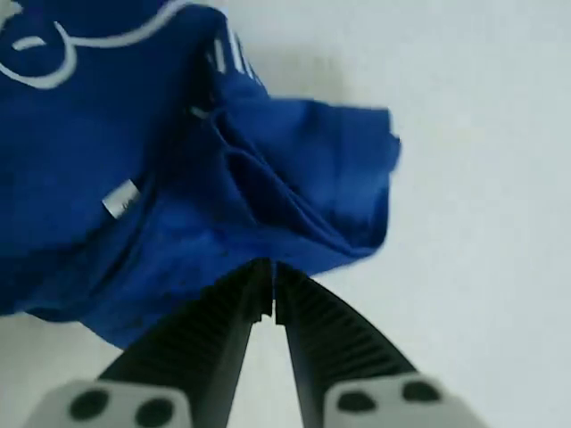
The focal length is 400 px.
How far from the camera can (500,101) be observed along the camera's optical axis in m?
0.19

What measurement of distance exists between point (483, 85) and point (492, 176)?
1.67 inches

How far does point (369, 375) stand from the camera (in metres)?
0.08

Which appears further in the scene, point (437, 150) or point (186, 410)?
point (437, 150)

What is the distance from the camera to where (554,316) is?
21.1cm

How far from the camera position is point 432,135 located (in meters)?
0.19

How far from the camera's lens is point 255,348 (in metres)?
0.20

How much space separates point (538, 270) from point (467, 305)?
4.0cm

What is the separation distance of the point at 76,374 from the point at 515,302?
217 millimetres

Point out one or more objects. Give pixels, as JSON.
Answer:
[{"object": "small white tag", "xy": [120, 201]}]

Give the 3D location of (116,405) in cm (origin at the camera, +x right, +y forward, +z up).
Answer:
(-3.1, 7.1, -3.4)

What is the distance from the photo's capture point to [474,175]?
19.2 centimetres

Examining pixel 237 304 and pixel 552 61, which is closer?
pixel 237 304

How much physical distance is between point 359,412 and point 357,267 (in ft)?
0.41

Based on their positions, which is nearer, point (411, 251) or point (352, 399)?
point (352, 399)

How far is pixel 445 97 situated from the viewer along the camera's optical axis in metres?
0.18

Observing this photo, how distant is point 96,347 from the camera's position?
187mm

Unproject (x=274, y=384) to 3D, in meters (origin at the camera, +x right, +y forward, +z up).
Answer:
(-0.009, 0.200, -0.084)
